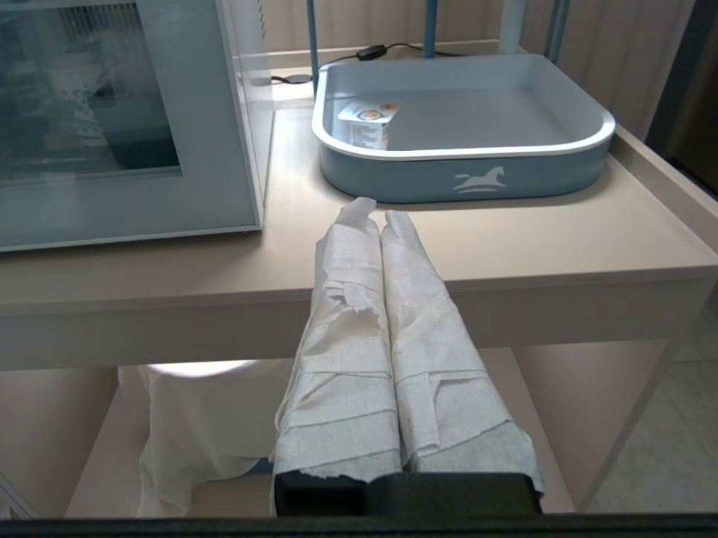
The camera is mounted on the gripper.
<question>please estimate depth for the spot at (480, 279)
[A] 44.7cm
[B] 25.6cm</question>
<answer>A</answer>
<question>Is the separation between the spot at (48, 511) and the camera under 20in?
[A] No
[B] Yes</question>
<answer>A</answer>
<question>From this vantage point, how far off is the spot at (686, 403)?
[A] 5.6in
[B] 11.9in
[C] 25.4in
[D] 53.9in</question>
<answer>D</answer>
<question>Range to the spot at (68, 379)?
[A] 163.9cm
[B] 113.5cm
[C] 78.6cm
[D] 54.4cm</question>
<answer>C</answer>
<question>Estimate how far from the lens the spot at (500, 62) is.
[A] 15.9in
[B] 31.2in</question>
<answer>B</answer>
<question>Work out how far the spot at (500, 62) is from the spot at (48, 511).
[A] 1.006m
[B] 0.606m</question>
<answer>A</answer>
